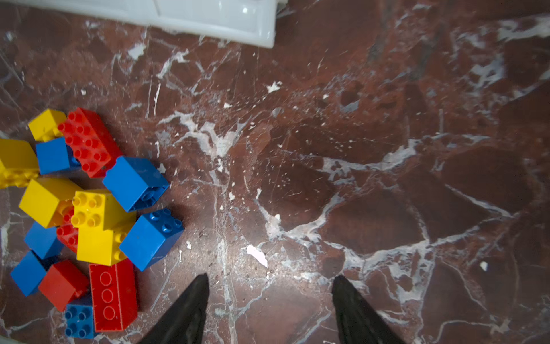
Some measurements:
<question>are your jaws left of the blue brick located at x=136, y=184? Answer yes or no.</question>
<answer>No.</answer>
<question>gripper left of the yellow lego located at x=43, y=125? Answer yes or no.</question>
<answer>No.</answer>
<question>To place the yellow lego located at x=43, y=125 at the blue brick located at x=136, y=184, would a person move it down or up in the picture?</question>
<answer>Down.</answer>
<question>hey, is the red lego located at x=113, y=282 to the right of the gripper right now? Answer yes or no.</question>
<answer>No.</answer>
